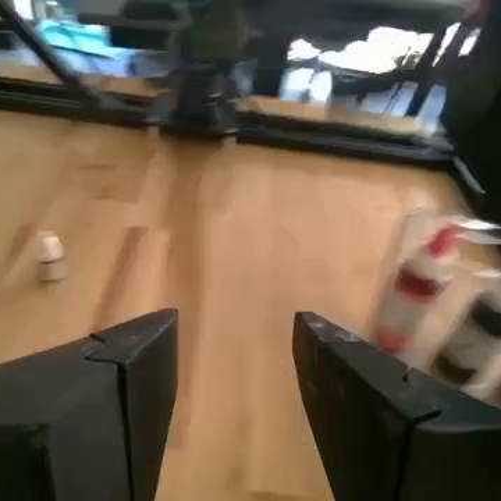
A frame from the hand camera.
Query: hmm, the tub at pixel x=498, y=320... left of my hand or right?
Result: For the tub at pixel x=498, y=320, it's right.
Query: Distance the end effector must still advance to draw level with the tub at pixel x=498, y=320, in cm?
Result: Approx. 18.7 cm.
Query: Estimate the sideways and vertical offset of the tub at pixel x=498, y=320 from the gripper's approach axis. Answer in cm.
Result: Move the gripper 20.4 cm right and 10.3 cm down.
